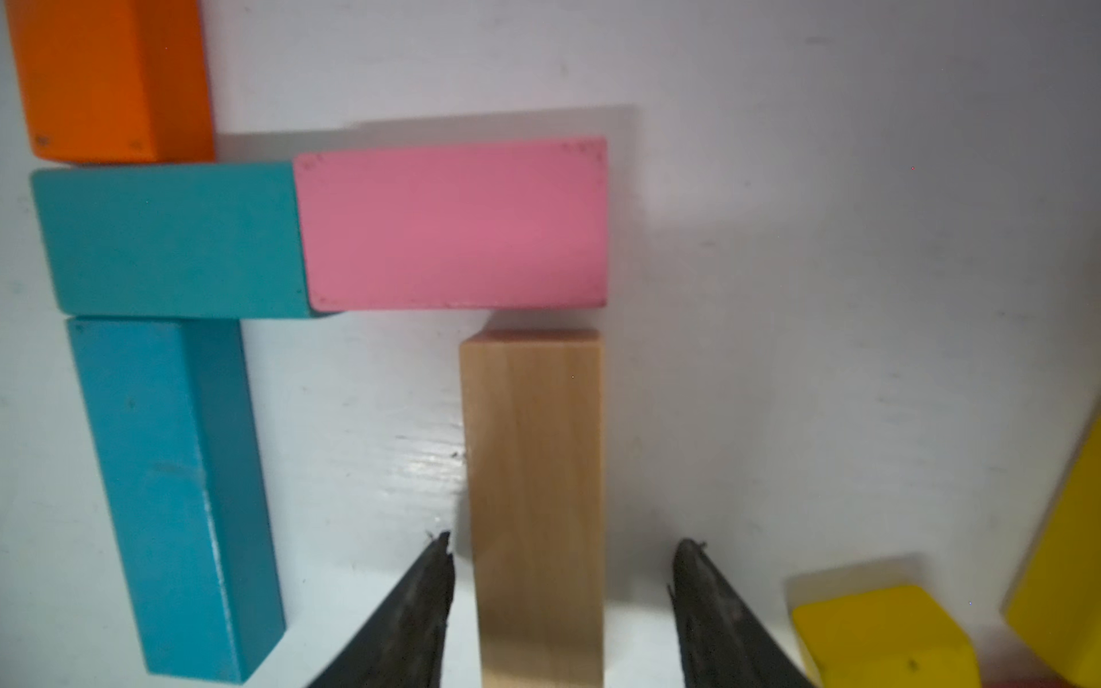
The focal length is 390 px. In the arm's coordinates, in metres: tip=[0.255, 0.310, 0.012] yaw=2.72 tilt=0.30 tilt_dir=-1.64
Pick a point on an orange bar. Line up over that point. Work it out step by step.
Orange bar: at (112, 77)
Going straight down, the gripper lands at: (571, 565)
Gap right in the picture ≈ -0.089 m
Gap up in the picture ≈ 0.099 m
Picture right, in the arm's axes = (cos(yaw), sin(yaw)) = (cos(2.72), sin(2.72)) = (-0.912, 0.409)
Picture up, in the arm's axes = (-sin(yaw), cos(yaw)) = (-0.409, -0.912)
Move = gap right · picture right + gap up · picture up = -0.089 · (-0.912, 0.409) + 0.099 · (-0.409, -0.912) = (0.041, -0.127) m
Goal = tip + move = (0.255, 0.310) + (0.041, -0.127) = (0.296, 0.183) m
Length of the move = √(0.041² + (-0.127)²) = 0.133 m
Lined up before moving (within 0.02 m)? 0.133 ≥ 0.02, so no
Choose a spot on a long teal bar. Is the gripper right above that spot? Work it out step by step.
Long teal bar: at (174, 488)
Going straight down, the gripper lands at: (571, 565)
Gap right in the picture ≈ -0.095 m
Gap up in the picture ≈ 0.018 m
Picture right, in the arm's axes = (cos(yaw), sin(yaw)) = (cos(2.72), sin(2.72)) = (-0.912, 0.409)
Picture up, in the arm's axes = (-sin(yaw), cos(yaw)) = (-0.409, -0.912)
Move = gap right · picture right + gap up · picture up = -0.095 · (-0.912, 0.409) + 0.018 · (-0.409, -0.912) = (0.079, -0.055) m
Goal = tip + move = (0.255, 0.310) + (0.079, -0.055) = (0.334, 0.255) m
Length of the move = √(0.079² + (-0.055)²) = 0.096 m
Lined up (within 0.02 m)? 0.096 ≥ 0.02, so no
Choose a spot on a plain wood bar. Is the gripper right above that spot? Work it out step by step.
Plain wood bar: at (534, 476)
Going straight down, the gripper lands at: (571, 565)
Gap right in the picture ≈ -0.007 m
Gap up in the picture ≈ 0.026 m
Picture right, in the arm's axes = (cos(yaw), sin(yaw)) = (cos(2.72), sin(2.72)) = (-0.912, 0.409)
Picture up, in the arm's axes = (-sin(yaw), cos(yaw)) = (-0.409, -0.912)
Move = gap right · picture right + gap up · picture up = -0.007 · (-0.912, 0.409) + 0.026 · (-0.409, -0.912) = (-0.004, -0.027) m
Goal = tip + move = (0.255, 0.310) + (-0.004, -0.027) = (0.251, 0.283) m
Length of the move = √((-0.004)² + (-0.027)²) = 0.027 m
Lined up (within 0.02 m)? 0.027 ≥ 0.02, so no
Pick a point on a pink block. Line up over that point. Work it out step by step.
Pink block: at (452, 224)
Going straight down, the gripper lands at: (571, 565)
Gap right in the picture ≈ -0.023 m
Gap up in the picture ≈ 0.074 m
Picture right, in the arm's axes = (cos(yaw), sin(yaw)) = (cos(2.72), sin(2.72)) = (-0.912, 0.409)
Picture up, in the arm's axes = (-sin(yaw), cos(yaw)) = (-0.409, -0.912)
Move = gap right · picture right + gap up · picture up = -0.023 · (-0.912, 0.409) + 0.074 · (-0.409, -0.912) = (-0.009, -0.077) m
Goal = tip + move = (0.255, 0.310) + (-0.009, -0.077) = (0.246, 0.233) m
Length of the move = √((-0.009)² + (-0.077)²) = 0.078 m
Lined up before moving (within 0.02 m)? 0.078 ≥ 0.02, so no
